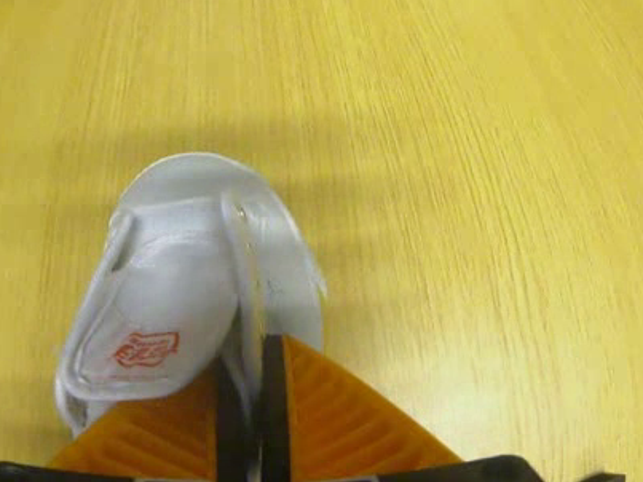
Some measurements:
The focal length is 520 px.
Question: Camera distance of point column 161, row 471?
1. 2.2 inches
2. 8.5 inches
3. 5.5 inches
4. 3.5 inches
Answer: 4

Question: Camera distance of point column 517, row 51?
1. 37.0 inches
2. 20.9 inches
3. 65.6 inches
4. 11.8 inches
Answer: 4

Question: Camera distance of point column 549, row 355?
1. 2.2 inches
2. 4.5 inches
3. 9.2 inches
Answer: 3

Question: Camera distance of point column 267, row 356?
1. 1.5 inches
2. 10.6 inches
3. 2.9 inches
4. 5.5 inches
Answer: 4

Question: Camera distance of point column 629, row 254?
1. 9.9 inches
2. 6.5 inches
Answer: 1

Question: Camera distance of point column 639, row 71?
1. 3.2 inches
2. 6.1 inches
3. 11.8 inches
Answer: 3

